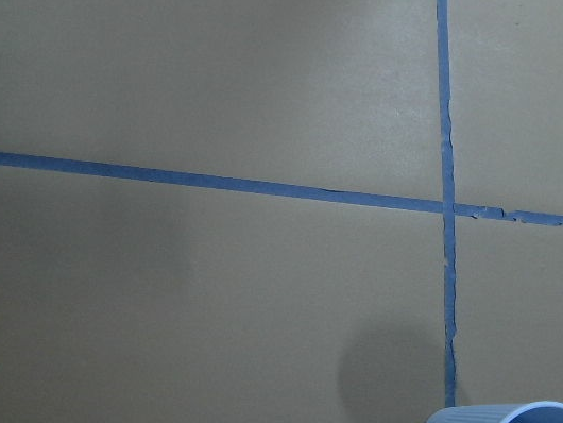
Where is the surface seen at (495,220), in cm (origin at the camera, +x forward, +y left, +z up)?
(39.9, -17.4, -0.7)

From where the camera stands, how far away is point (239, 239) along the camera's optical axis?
0.365m

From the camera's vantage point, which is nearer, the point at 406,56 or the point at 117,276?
the point at 117,276

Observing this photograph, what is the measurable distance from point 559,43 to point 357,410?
377mm

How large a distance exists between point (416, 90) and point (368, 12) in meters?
0.082

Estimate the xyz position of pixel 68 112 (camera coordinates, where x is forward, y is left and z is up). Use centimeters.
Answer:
(37.3, 15.8, 7.4)

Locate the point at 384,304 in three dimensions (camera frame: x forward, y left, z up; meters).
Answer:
(0.367, -0.077, -0.070)

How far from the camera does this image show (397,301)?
0.369m

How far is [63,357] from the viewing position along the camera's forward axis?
0.327m

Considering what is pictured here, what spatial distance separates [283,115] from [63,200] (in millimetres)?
176

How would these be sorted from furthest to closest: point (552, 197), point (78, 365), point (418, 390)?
point (552, 197), point (418, 390), point (78, 365)

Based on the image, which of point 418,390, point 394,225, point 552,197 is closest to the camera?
point 418,390

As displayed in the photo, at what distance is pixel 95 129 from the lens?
37.2 centimetres

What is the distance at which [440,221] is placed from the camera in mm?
392

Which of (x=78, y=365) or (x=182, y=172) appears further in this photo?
(x=182, y=172)

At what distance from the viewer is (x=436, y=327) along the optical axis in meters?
0.368

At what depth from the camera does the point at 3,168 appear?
355 mm

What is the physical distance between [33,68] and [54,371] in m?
0.222

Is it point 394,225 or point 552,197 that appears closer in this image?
point 394,225

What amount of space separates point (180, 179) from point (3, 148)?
0.412 ft

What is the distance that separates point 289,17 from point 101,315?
0.280 m

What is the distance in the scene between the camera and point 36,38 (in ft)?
1.263

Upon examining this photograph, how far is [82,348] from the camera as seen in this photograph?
0.331m
